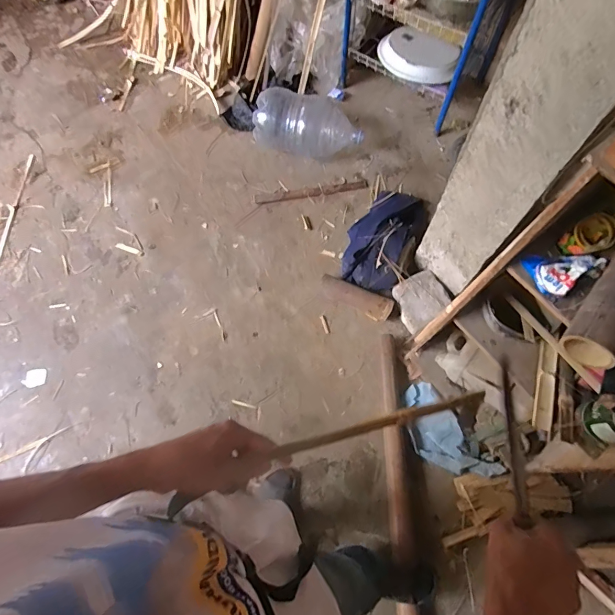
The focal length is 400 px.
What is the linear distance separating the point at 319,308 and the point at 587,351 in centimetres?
94.9

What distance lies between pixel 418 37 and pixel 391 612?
2121 millimetres

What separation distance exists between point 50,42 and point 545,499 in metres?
3.05

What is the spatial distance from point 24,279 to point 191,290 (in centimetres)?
67.6

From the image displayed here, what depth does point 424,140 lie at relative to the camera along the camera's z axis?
186.5 centimetres

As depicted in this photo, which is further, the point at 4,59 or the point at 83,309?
the point at 4,59

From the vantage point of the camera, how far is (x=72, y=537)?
28.5 cm

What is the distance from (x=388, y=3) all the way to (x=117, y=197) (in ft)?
4.43

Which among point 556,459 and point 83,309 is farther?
point 83,309

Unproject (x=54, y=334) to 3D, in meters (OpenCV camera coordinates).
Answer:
(-0.959, 0.102, 1.520)

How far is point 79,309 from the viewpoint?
1562mm

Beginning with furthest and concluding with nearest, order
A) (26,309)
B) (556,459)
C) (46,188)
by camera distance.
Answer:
(46,188) > (26,309) > (556,459)

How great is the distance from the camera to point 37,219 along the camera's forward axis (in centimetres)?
171.0

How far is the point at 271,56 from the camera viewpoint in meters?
1.80

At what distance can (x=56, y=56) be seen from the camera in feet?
6.94

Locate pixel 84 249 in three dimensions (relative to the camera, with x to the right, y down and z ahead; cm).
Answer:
(-93.6, -24.3, 168.2)

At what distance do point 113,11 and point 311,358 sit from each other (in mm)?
2020

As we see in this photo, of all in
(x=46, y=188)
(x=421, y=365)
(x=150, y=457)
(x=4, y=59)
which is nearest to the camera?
(x=150, y=457)

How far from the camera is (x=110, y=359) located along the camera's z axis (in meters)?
1.48

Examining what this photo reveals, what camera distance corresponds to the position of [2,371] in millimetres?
1456

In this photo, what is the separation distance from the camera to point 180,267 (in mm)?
1613

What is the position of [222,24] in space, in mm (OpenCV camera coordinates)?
(-373, -1249, 1767)

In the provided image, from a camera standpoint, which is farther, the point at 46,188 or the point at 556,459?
the point at 46,188
